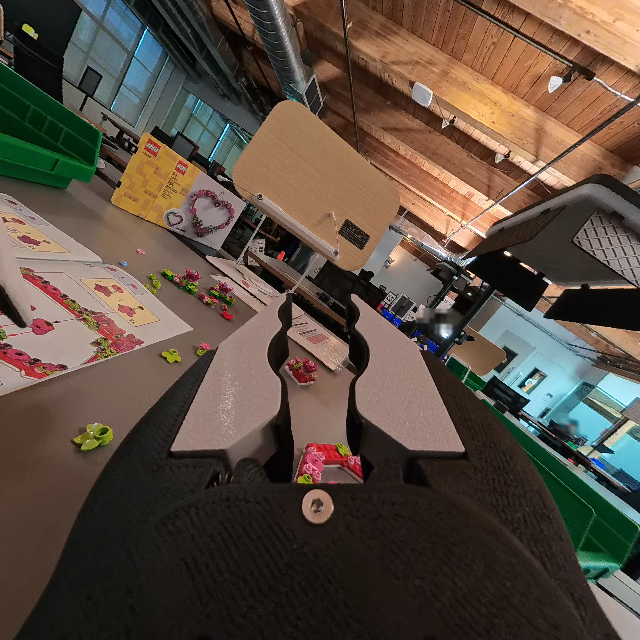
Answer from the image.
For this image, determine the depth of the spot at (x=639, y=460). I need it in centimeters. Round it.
441 cm.
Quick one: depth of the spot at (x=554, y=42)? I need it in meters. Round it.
2.21 m.
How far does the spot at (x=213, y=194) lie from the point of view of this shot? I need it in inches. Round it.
23 in.
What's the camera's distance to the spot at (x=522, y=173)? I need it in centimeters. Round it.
372 cm.
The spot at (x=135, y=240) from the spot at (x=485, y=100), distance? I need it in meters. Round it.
3.90 m.
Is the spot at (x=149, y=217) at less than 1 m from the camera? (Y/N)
Y.
